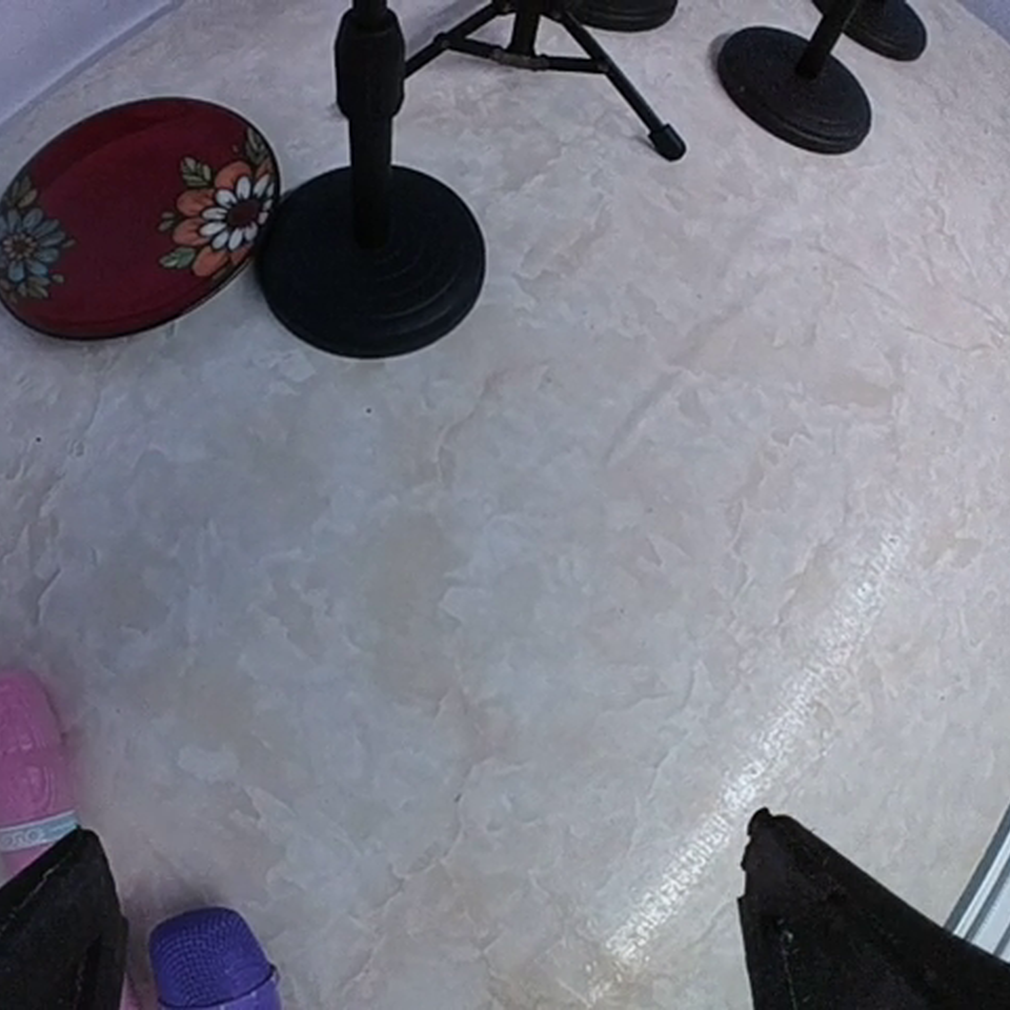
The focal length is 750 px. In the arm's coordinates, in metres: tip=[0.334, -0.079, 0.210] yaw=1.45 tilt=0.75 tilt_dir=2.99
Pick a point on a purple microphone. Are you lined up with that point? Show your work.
Purple microphone: at (211, 962)
Spot straight below the gripper: (413, 777)
Gap right in the picture ≈ -0.075 m
Gap up in the picture ≈ -0.070 m
Picture right, in the arm's axes = (cos(yaw), sin(yaw)) = (cos(1.45), sin(1.45)) = (0.121, 0.993)
Picture up, in the arm's axes = (-sin(yaw), cos(yaw)) = (-0.993, 0.121)
Move = gap right · picture right + gap up · picture up = -0.075 · (0.121, 0.993) + (-0.070) · (-0.993, 0.121) = (0.060, -0.083) m
Target = tip + move = (0.334, -0.079) + (0.060, -0.083) = (0.394, -0.162) m
Length of the move = √(0.060² + (-0.083)²) = 0.102 m
Lined up (within 0.02 m)? 0.102 ≥ 0.02, so no
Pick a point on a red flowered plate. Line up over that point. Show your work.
Red flowered plate: at (139, 209)
Spot straight below the gripper: (413, 777)
Gap right in the picture ≈ -0.140 m
Gap up in the picture ≈ 0.275 m
Picture right, in the arm's axes = (cos(yaw), sin(yaw)) = (cos(1.45), sin(1.45)) = (0.121, 0.993)
Picture up, in the arm's axes = (-sin(yaw), cos(yaw)) = (-0.993, 0.121)
Move = gap right · picture right + gap up · picture up = -0.140 · (0.121, 0.993) + 0.275 · (-0.993, 0.121) = (-0.290, -0.106) m
Target = tip + move = (0.334, -0.079) + (-0.290, -0.106) = (0.044, -0.185) m
Length of the move = √((-0.290)² + (-0.106)²) = 0.309 m
Lined up to begin with (within 0.02 m)? 0.309 ≥ 0.02, so no
